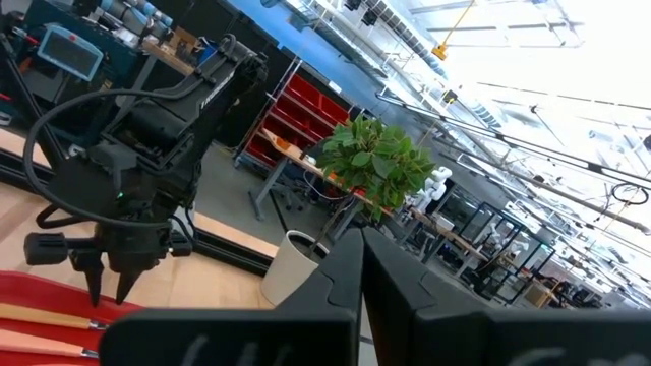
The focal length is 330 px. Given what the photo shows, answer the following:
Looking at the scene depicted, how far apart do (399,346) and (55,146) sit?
65.6cm

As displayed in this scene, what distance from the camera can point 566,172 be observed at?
484.0 cm

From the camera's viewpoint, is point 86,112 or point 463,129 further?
point 463,129

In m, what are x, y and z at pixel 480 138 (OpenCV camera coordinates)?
(2.515, -0.742, 5.324)

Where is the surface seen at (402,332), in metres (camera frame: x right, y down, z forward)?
(0.015, 0.029, 0.064)

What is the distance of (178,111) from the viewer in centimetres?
39.8

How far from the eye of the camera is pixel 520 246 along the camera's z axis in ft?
16.097

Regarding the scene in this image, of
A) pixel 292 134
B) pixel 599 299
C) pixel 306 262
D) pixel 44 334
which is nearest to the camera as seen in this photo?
pixel 44 334

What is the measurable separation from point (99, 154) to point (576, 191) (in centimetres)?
604.5

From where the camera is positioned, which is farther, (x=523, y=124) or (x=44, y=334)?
(x=523, y=124)

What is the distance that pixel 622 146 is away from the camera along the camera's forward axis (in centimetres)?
420.8

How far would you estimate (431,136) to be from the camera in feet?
17.954

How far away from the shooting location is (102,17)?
2.135 metres

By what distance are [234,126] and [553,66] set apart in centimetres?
399.3

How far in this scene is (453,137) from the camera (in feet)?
17.735

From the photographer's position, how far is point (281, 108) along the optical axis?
3.796 meters

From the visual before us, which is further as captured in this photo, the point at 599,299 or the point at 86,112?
the point at 599,299

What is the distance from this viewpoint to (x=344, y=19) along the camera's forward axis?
4.697m

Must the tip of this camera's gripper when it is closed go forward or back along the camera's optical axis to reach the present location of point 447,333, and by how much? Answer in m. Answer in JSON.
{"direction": "back", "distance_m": 0.064}

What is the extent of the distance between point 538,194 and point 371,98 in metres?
3.024

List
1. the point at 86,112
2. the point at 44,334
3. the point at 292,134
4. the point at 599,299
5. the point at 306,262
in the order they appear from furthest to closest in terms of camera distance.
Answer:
the point at 599,299, the point at 292,134, the point at 86,112, the point at 306,262, the point at 44,334

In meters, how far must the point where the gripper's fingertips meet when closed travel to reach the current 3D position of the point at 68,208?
0.325

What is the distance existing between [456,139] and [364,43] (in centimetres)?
213.8

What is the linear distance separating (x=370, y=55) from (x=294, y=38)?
115.6 cm

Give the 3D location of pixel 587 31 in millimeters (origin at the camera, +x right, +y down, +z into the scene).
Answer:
(2679, -1571, 3339)

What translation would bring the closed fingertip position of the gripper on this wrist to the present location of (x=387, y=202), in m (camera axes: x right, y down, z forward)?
(0.105, 0.016, 0.510)

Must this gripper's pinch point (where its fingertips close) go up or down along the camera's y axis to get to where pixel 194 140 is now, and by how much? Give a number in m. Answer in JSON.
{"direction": "up", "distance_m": 0.075}
